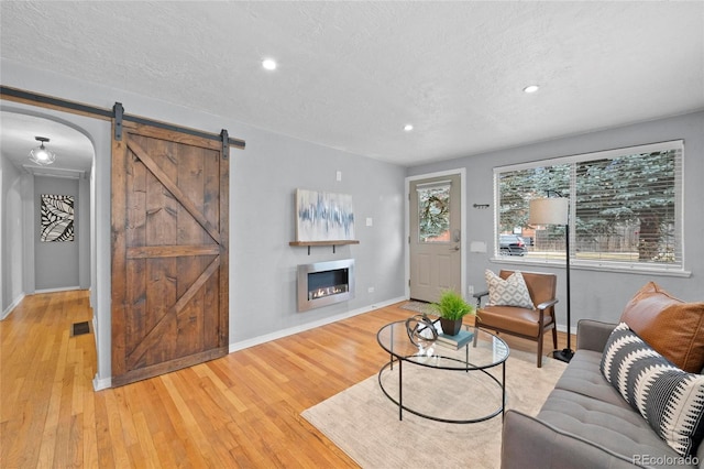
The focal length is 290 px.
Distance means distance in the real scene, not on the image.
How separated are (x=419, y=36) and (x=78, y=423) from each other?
11.1 feet

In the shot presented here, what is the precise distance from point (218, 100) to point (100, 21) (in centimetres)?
104

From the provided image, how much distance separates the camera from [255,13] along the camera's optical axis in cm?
165

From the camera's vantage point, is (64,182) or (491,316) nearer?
(491,316)

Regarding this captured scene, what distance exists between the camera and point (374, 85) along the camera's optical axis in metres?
2.44

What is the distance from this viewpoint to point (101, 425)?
6.45ft

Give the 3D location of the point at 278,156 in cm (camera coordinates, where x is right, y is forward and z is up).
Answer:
(-89, 358, 94)

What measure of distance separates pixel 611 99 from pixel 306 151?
3210 millimetres

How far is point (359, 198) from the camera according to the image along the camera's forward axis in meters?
4.61

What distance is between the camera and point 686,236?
302 centimetres

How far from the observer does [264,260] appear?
3.45m

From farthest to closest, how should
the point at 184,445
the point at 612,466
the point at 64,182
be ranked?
the point at 64,182 → the point at 184,445 → the point at 612,466

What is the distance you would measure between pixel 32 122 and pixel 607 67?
5.47 metres

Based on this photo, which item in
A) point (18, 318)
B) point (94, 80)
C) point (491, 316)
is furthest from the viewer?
point (18, 318)

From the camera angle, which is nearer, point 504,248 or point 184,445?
point 184,445

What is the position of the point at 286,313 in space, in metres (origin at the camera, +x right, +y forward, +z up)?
(-0.81, 3.65, -0.98)

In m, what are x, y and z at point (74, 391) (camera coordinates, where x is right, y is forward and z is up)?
(-2.24, 2.37, -1.26)

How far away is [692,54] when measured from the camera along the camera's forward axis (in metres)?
2.03

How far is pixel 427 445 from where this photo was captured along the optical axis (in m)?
1.75

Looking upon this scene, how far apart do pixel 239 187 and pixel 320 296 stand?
5.70 ft

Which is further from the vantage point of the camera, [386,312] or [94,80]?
[386,312]

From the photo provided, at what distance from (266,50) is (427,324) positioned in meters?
2.28

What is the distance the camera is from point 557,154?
12.5 feet
